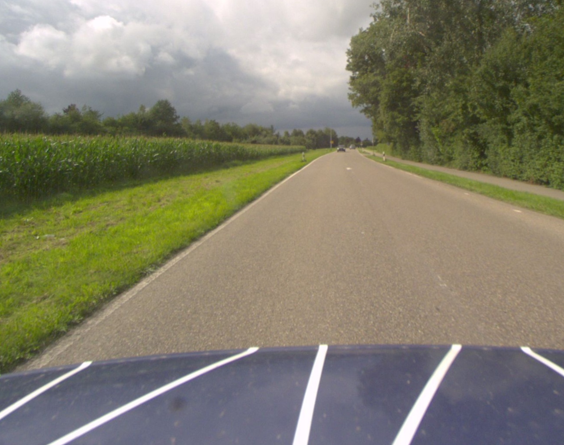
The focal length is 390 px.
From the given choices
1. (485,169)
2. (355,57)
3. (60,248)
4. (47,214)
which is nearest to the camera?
(60,248)

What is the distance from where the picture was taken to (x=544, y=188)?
1574 cm

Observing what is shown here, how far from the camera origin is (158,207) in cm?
1160

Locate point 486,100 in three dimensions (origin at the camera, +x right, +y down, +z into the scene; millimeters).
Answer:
(10945, -6390, 19107)

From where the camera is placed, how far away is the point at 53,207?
11714mm

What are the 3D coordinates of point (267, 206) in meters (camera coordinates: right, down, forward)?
(-0.30, -0.48, 11.03)

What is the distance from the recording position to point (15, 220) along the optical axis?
402 inches

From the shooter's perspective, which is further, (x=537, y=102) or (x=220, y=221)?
(x=537, y=102)

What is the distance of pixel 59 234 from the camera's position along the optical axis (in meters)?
8.58

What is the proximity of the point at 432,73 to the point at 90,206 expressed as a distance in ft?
87.2

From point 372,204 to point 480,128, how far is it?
58.4 ft

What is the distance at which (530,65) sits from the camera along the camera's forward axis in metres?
17.9

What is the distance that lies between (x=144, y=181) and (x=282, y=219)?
12.6 metres

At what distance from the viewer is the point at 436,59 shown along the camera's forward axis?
28.1m

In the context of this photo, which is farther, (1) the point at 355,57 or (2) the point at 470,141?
(1) the point at 355,57

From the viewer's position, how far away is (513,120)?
17.2 m

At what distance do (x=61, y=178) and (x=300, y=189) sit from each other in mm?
7987

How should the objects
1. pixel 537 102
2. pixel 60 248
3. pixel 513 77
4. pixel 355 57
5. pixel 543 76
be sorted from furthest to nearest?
pixel 355 57 > pixel 513 77 > pixel 543 76 > pixel 537 102 > pixel 60 248

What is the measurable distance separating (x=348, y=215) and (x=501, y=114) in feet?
54.5

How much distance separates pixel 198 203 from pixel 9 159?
18.3ft

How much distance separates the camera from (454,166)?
30186 mm

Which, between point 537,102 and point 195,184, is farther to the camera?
point 195,184

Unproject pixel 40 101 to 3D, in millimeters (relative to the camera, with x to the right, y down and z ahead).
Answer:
(-46109, -23719, 78821)
